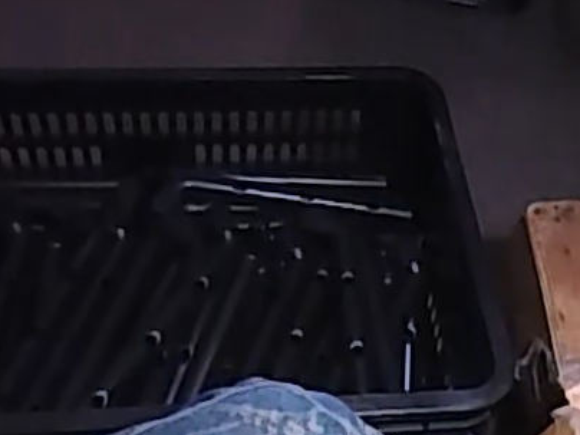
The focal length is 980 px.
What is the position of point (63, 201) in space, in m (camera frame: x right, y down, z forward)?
(-0.204, -0.015, 0.909)

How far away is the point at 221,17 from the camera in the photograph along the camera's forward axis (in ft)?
5.602

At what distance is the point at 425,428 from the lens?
0.698 meters

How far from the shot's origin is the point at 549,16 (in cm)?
145.4

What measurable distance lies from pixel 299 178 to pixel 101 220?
198 mm

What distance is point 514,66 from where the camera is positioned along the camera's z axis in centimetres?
152.5

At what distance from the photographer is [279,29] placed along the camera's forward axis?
5.456ft

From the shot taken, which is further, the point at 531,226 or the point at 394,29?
the point at 394,29

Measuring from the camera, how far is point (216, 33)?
174.0 cm

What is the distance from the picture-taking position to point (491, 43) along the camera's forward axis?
4.969 ft

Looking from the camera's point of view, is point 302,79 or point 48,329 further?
point 302,79

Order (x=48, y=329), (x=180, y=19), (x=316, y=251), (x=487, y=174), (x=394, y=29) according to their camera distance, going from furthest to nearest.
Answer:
(x=180, y=19), (x=394, y=29), (x=487, y=174), (x=316, y=251), (x=48, y=329)

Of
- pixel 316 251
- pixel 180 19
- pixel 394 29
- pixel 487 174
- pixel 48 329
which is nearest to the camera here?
pixel 48 329

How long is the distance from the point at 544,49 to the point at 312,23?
0.384 meters

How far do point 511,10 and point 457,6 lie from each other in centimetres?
8.4

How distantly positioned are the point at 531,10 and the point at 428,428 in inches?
36.35

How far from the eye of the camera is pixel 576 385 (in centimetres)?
61.2

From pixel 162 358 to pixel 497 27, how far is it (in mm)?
903

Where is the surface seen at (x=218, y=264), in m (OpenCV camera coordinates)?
(-0.060, 0.041, 0.856)

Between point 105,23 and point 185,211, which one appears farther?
point 105,23

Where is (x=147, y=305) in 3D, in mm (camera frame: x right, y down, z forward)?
(-116, 72, 819)

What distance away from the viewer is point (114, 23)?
1.910 m

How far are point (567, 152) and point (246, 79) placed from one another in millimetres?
463
